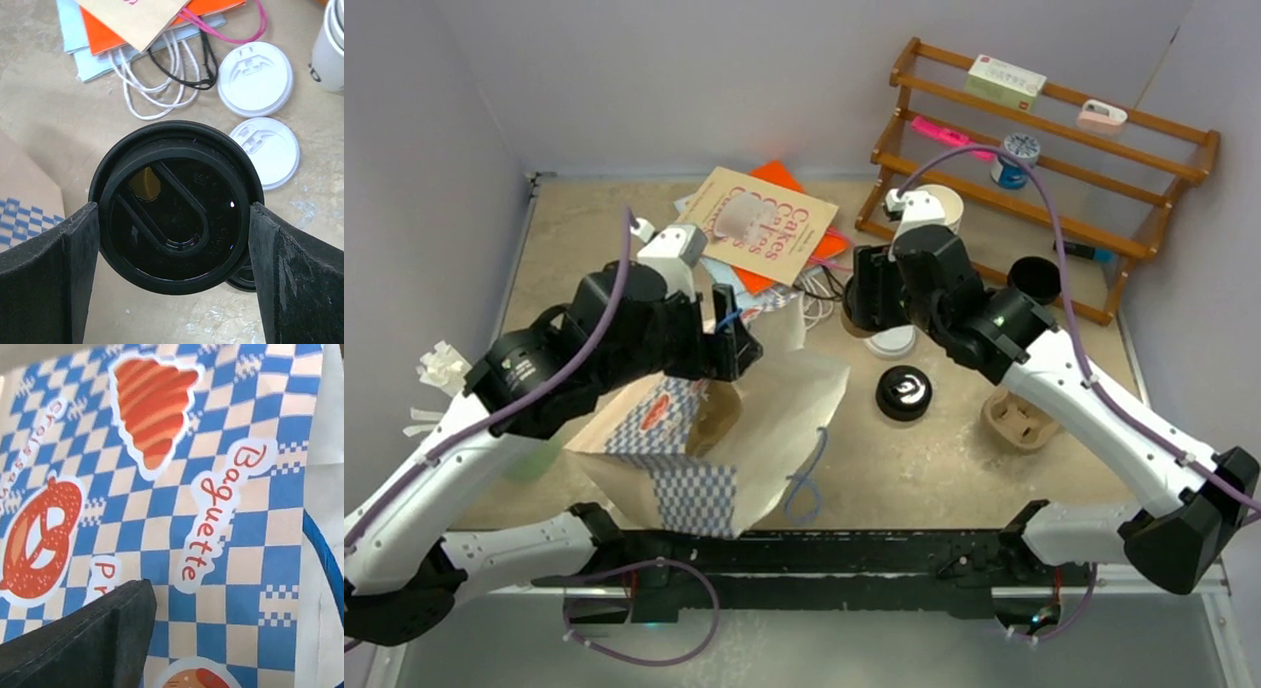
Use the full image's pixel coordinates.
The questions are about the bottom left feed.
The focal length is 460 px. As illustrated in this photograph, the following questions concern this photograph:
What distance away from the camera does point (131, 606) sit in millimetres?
127

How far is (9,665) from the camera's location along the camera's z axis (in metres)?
0.08

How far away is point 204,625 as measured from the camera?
139mm

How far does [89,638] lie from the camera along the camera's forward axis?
0.336ft

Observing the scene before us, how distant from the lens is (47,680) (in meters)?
0.09

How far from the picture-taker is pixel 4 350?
1.422 feet

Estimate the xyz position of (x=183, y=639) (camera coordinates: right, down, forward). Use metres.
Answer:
(0.004, 0.038, 0.142)

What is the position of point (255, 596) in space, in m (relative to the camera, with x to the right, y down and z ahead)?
(0.024, 0.023, 0.129)

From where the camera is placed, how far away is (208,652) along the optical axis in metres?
0.14

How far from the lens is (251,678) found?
0.410ft

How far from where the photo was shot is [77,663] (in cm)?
9.7
